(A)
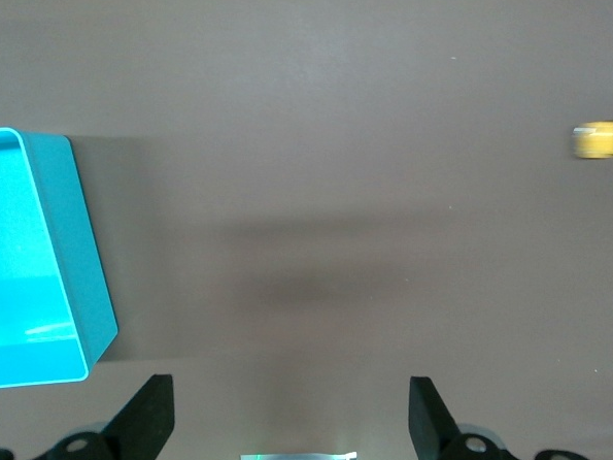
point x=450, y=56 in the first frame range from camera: 50.0 centimetres
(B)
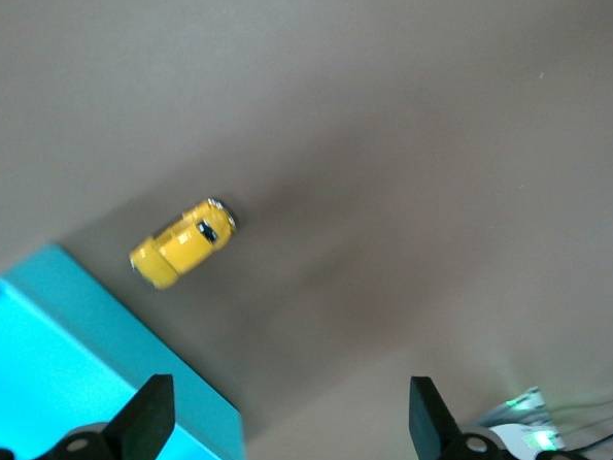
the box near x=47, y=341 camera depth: 43.1 centimetres
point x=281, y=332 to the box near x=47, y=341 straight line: 25.1 centimetres
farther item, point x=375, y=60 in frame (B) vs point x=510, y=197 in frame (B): point x=510, y=197 in frame (B)
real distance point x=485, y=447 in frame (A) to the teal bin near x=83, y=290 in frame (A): 55.3 centimetres
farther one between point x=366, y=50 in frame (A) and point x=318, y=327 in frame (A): point x=318, y=327 in frame (A)
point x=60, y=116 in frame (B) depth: 35.9 centimetres
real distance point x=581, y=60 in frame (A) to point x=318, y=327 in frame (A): 50.5 centimetres
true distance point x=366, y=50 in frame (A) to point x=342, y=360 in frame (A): 44.7 centimetres
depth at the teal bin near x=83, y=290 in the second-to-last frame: 53.5 centimetres
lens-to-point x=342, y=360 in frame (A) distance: 62.0 centimetres
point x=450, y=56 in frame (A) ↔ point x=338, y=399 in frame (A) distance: 53.0 centimetres
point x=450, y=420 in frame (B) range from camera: 11.6 centimetres
